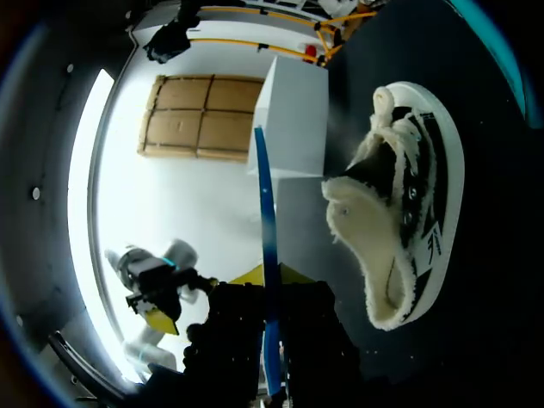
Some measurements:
Question: I want to know how far the spot at <241, 135> is from the camera. Use metres. Roughly is fine. Reply in plain English.
Answer: It's 1.4 m away.

Question: Say the depth of the spot at <187, 104>. Use metres. Roughly is fine. Reply in plain English.
Answer: Approximately 1.3 m.

Question: Estimate how far from the lens the spot at <193, 200> is. Use metres. Roughly is fine. Reply in plain English.
Answer: 1.5 m from the camera.

Question: In this picture, how far from the camera is the spot at <415, 130> in metres? Roughly is fine. Reply in plain English.
Answer: The camera is 0.1 m from the spot at <415, 130>.

